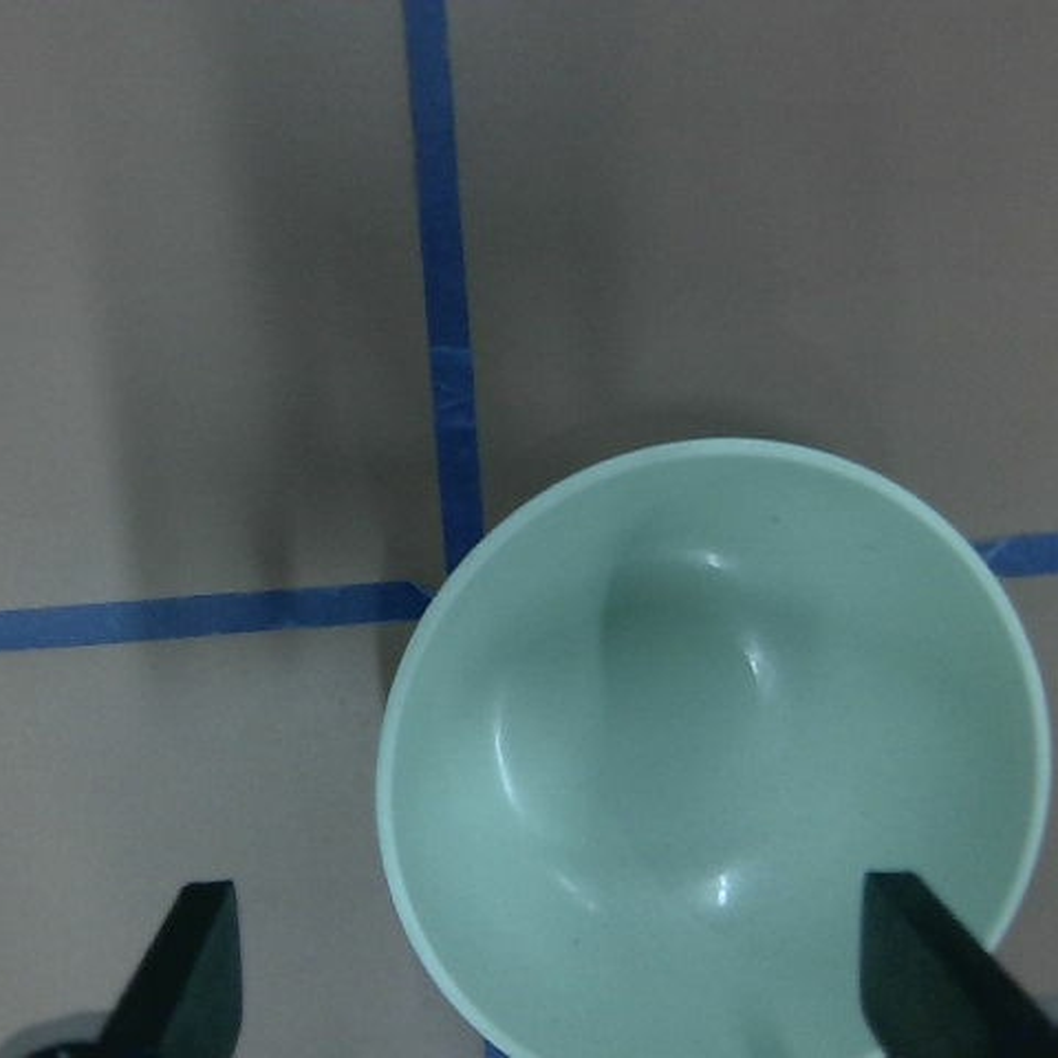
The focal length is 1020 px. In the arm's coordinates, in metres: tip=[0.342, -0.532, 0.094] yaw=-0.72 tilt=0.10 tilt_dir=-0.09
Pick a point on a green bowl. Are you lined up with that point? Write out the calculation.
Green bowl: at (726, 682)
Where the gripper would land: (493, 764)
Offset right in the image ~ 0.058 m
Offset up in the image ~ 0.016 m
Image right, in the arm's axes = (cos(yaw), sin(yaw)) = (cos(-0.72), sin(-0.72)) = (0.752, -0.659)
Image up, in the arm's axes = (-sin(yaw), cos(yaw)) = (0.659, 0.752)
Move = offset right * image right + offset up * image up = 0.058 * (0.752, -0.659) + 0.016 * (0.659, 0.752) = (0.054, -0.026) m
Goal = tip + move = (0.342, -0.532) + (0.054, -0.026) = (0.396, -0.558) m
Length of the move = sqrt(0.054**2 + (-0.026)**2) = 0.060 m
Lined up (within 0.02 m)? 0.060 >= 0.02, so no
